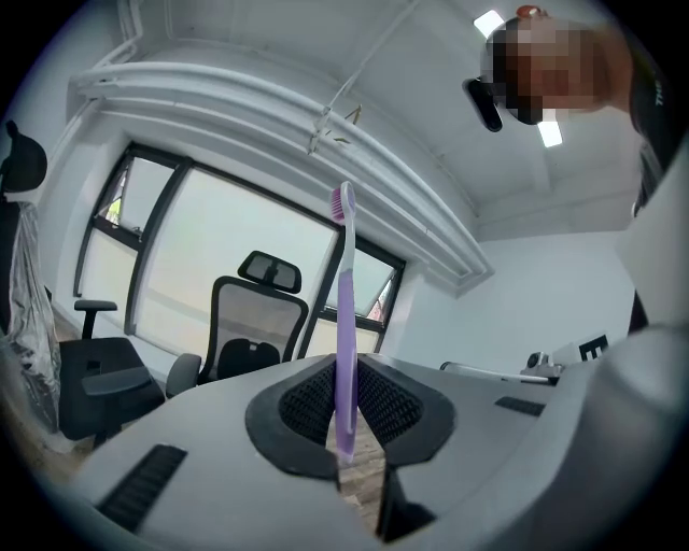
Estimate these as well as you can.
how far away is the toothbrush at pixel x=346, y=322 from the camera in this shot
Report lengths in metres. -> 0.10 m.
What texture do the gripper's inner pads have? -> A raised, grid-like texture
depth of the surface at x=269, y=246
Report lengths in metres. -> 1.41 m.
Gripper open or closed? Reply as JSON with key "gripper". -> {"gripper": "closed"}
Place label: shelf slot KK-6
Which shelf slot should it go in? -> It should go in shelf slot KK-6.
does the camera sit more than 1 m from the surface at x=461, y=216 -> Yes.
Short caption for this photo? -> Purple toothbrush held upright in an office
